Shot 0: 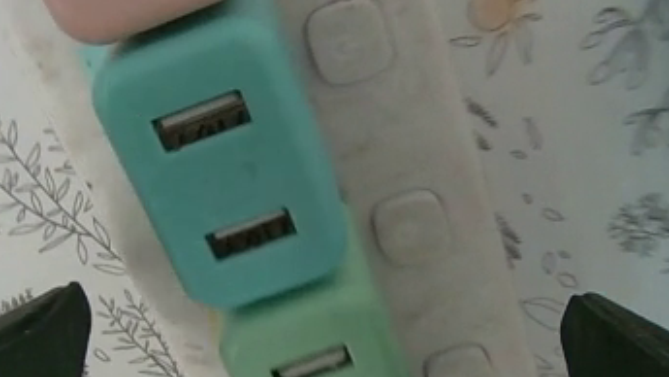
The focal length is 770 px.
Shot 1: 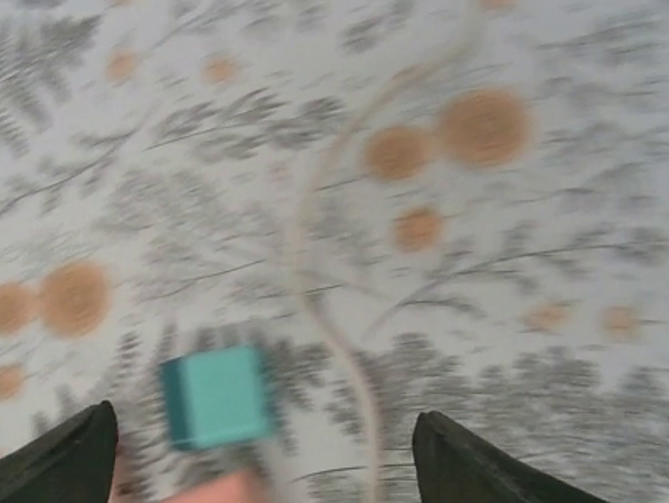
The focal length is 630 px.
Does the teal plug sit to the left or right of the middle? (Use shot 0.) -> Left
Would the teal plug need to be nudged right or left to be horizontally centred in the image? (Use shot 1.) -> Right
